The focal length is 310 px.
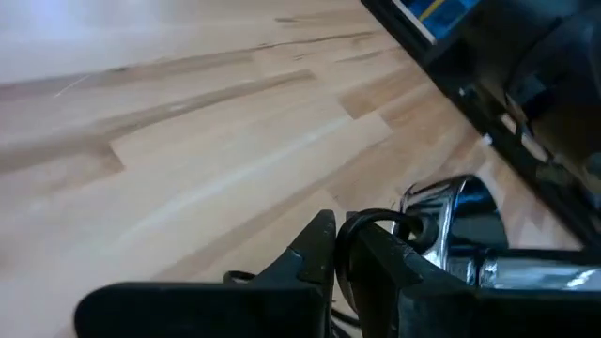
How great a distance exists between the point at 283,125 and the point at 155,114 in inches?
4.67

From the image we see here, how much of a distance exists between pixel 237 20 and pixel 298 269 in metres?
0.37

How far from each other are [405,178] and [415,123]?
12.4cm

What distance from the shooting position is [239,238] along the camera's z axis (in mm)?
226

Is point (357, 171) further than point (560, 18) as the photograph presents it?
Yes

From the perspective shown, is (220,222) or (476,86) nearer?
(476,86)

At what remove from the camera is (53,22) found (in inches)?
9.54

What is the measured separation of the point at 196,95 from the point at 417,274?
262mm

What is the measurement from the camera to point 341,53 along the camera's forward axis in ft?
1.47

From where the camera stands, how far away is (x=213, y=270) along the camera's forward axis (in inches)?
8.06

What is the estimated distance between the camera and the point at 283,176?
27.6cm

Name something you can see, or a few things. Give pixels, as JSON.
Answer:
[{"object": "thin black cord", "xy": [374, 214]}]

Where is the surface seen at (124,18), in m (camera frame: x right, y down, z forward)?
(-0.167, -0.144, 0.281)

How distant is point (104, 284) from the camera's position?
17.2 centimetres

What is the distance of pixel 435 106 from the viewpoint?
51.3 centimetres

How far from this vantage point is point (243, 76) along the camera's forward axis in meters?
0.32

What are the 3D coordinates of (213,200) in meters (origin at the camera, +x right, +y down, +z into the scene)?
(-0.068, 0.022, 0.231)

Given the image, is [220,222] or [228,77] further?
[228,77]
